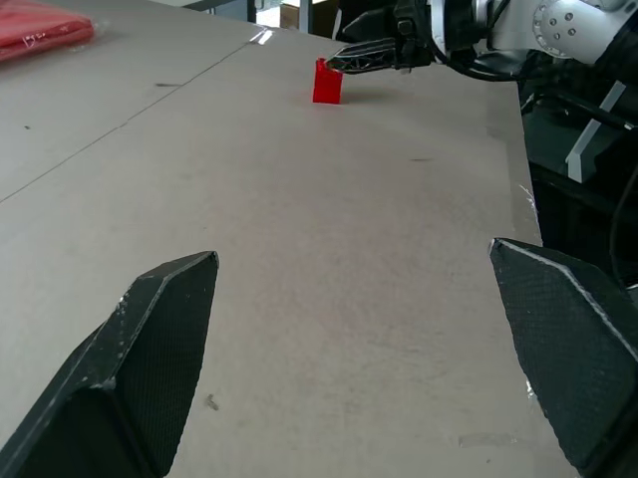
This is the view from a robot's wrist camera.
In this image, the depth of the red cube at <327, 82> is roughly 43.1 cm.
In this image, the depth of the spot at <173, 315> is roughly 7.5 cm.
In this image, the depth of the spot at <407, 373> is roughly 21.0 cm.
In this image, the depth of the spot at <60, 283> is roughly 23.3 cm.
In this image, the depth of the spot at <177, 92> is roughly 44.1 cm.
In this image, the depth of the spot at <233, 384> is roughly 19.7 cm.
